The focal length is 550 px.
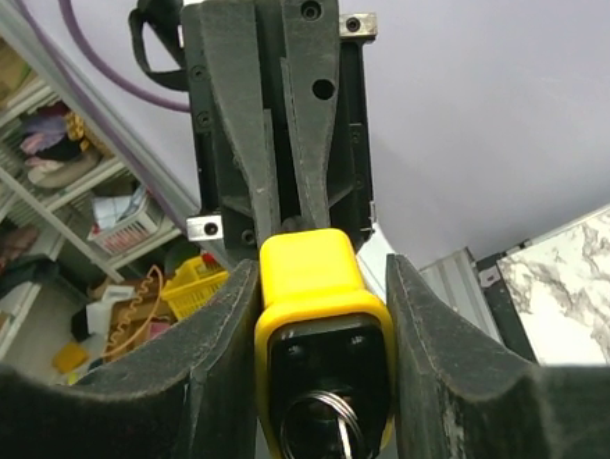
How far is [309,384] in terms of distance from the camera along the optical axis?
0.384 ft

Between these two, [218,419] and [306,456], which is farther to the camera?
[306,456]

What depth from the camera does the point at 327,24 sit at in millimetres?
191

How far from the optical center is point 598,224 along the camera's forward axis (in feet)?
2.408

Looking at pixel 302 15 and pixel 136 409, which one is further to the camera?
pixel 302 15

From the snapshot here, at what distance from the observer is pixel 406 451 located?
0.107m

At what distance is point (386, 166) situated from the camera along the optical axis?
0.755 m

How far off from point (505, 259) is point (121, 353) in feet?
5.523

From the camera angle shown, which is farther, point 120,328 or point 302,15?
point 120,328

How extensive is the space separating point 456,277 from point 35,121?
6.609ft

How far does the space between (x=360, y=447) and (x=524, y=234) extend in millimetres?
790

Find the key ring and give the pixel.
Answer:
(327, 434)

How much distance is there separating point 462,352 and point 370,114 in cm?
65.0

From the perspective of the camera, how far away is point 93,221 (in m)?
2.495

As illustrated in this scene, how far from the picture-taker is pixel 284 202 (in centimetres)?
18.1

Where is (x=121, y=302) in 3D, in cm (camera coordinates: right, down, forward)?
(-75.4, 29.9, 235.0)

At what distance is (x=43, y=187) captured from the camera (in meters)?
2.324

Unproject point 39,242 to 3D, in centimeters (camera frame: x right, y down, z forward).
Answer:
(-123.0, 5.8, 265.1)
